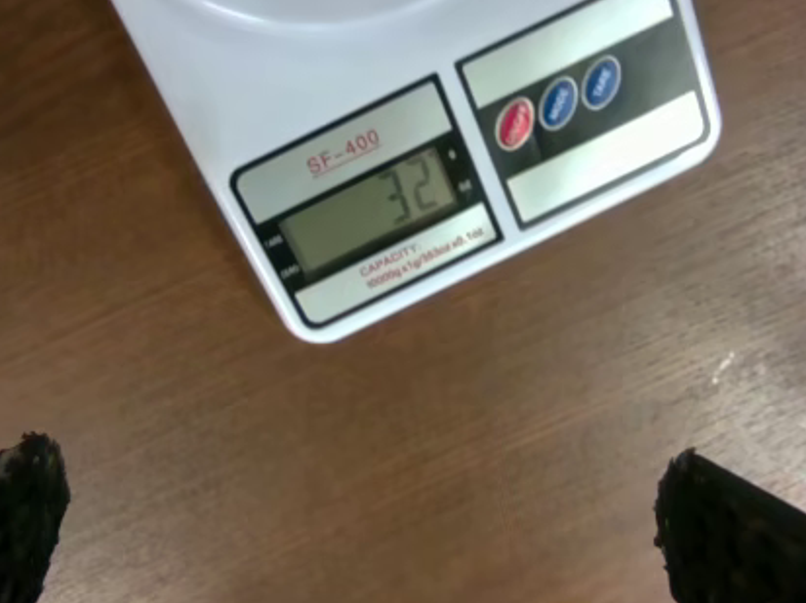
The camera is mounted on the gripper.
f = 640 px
- 0.007 metres wide hole, the grey display at (393, 200) pass or not
= No
- How long do you think the grey display at (393, 200) is in meters? Number only.
= 0.051
- I want to know how far the grey display at (393, 200) is from the camera. (in meters) Number only.
= 0.190
- How far away does the white scale at (436, 79) sit from the point where this was shot in meters? Number only.
= 0.182
